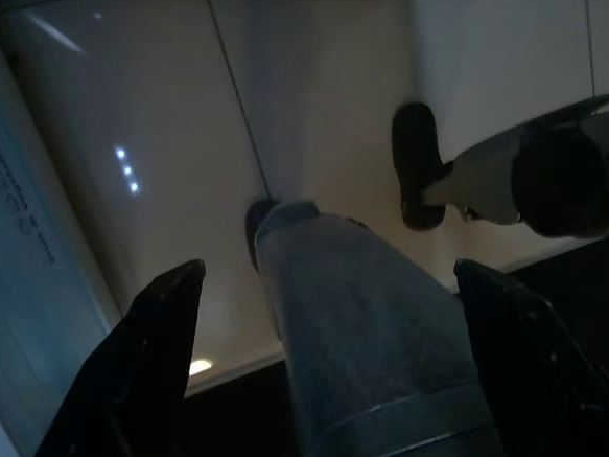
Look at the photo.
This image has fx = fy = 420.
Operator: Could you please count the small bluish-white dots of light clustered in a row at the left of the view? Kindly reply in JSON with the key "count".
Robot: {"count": 3}
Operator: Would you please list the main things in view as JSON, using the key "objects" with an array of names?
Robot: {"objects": ["floor", "legs", "shoes", "black gripper fingers", "pale panel with printed text"]}
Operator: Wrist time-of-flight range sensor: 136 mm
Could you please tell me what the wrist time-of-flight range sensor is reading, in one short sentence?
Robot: The wrist time-of-flight range sensor is reading 136 mm.
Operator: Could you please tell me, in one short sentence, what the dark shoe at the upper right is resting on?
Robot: The dark shoe is resting on the pale tiled floor.
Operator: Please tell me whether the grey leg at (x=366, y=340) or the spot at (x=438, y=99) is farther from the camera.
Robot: The spot at (x=438, y=99).
